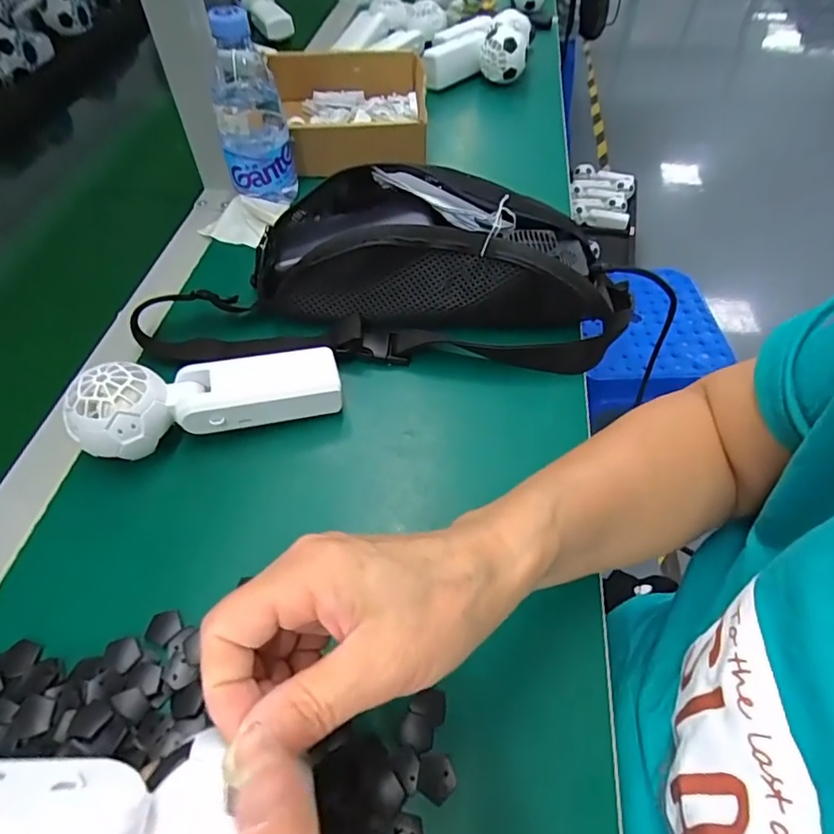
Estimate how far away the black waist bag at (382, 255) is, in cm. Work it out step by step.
Edges: (134, 309), (630, 321)
Physical size ≈ 39.4 cm
Apparent size = √((630 − 134)² + (321 − 309)²) = 496 px
Focal length ≈ 530 px
Depth = focal length × physical size ÷ apparent size = 530 × 39.4 ÷ 496 = 42.1 cm
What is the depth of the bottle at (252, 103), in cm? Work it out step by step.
Edges: (227, 5), (269, 200)
Physical size ≈ 18.5 cm
Apparent size = √((269 − 227)² + (200 − 5)²) = 199 px
Depth = focal length × physical size ÷ apparent size = 530 × 18.5 ÷ 199 = 49.3 cm
